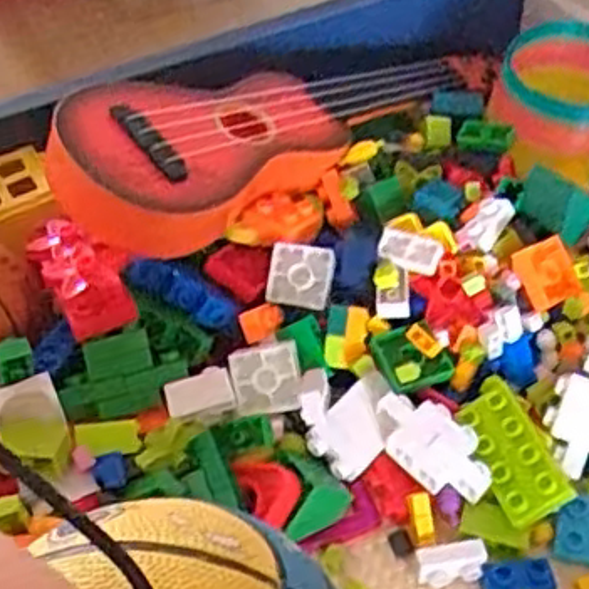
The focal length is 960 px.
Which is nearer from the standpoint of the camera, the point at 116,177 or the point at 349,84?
the point at 116,177

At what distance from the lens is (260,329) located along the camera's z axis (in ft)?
1.62

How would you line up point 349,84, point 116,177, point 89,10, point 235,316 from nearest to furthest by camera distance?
point 116,177 → point 235,316 → point 349,84 → point 89,10

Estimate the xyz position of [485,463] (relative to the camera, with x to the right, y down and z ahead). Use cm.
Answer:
(9.0, 8.0, 46.0)

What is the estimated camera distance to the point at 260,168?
50.6 centimetres

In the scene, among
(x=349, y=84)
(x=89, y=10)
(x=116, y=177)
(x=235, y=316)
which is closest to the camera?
(x=116, y=177)

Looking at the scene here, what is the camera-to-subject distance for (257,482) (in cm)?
45.0

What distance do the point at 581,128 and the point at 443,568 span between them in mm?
278

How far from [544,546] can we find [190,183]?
0.24m

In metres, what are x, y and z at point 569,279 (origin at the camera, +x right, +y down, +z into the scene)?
(0.146, -0.008, 0.514)

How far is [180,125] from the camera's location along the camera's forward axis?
0.50m

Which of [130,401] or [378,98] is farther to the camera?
[378,98]

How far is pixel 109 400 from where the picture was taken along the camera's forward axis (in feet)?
1.53

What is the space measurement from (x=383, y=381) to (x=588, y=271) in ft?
0.42

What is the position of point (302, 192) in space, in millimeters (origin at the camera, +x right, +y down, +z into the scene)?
(5, -59, 549)

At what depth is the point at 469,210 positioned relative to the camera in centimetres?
53.2

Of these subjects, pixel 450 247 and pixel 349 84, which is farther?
pixel 349 84

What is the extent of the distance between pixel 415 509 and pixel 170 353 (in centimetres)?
13.9

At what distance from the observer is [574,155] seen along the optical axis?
0.58m

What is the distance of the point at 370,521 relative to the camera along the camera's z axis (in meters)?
0.47

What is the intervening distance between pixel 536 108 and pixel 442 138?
58mm

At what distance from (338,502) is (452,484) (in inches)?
2.15

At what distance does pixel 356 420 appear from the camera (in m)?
0.48
